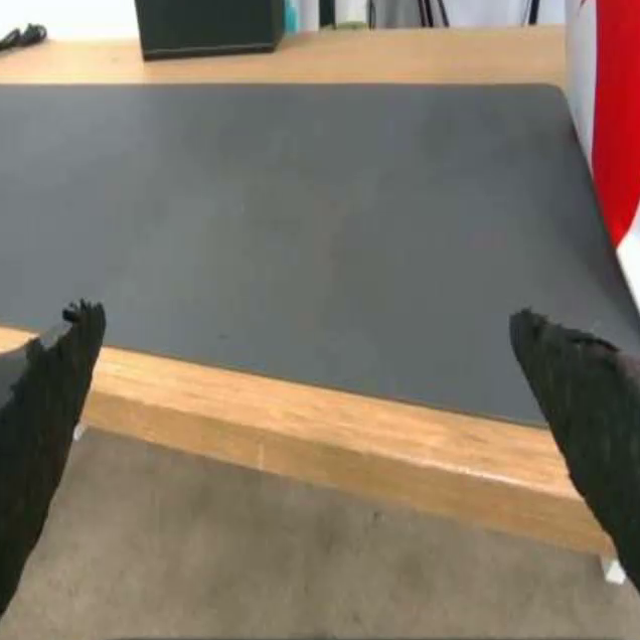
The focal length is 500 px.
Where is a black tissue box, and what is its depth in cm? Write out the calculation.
Pixel: (200, 7)
Endpoints: (136, 10), (282, 2)
Apparent size = sqrt((282 - 136)^2 + (10 - 2)^2) = 146 px
Actual size: about 21.0 cm
Depth = focal length * actual size / apparent size = 500 * 21.0 / 146 = 71.9 cm
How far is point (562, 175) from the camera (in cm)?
39.7
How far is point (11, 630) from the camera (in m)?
1.03
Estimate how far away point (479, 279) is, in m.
0.32
